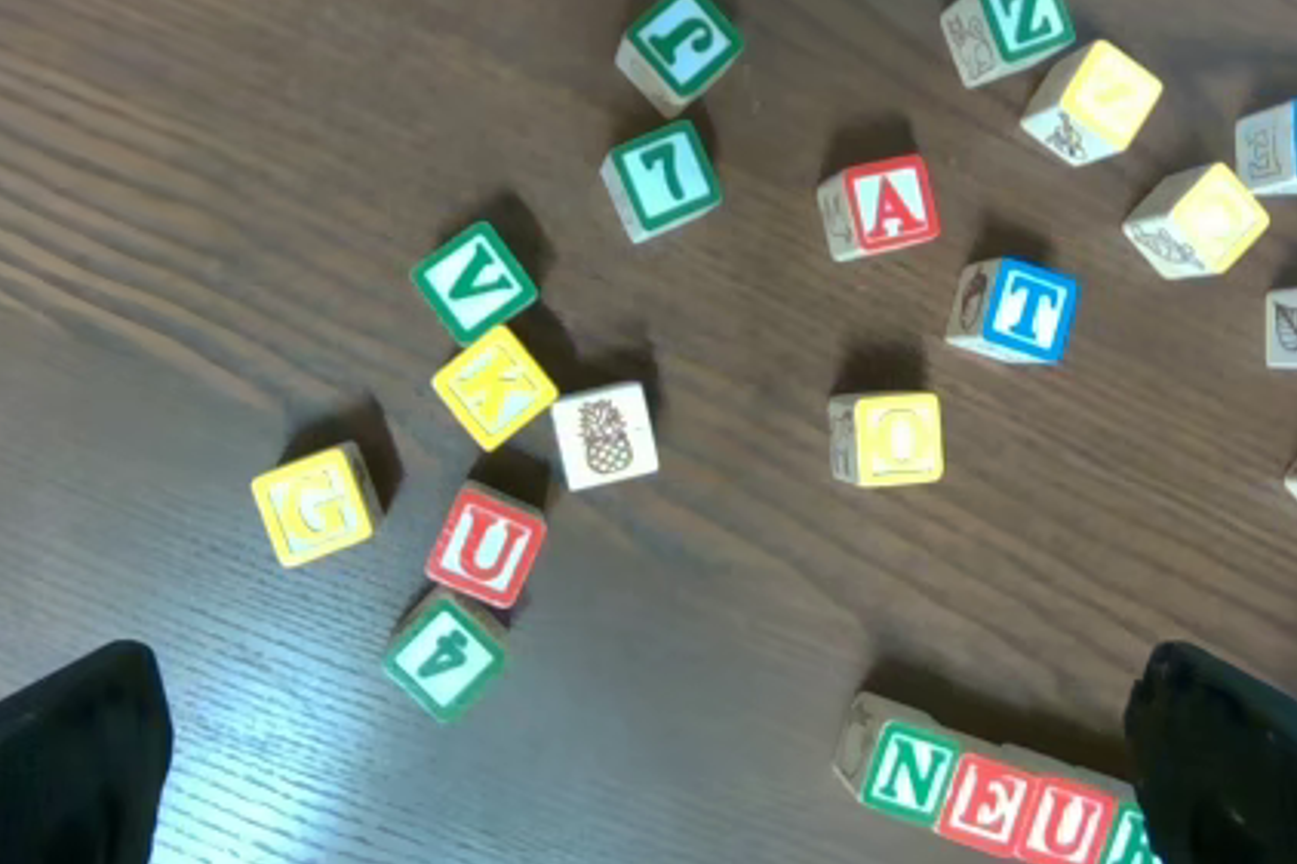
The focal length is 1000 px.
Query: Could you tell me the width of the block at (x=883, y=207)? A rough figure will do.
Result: 39 millimeters
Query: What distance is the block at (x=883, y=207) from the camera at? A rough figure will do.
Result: 339 millimeters
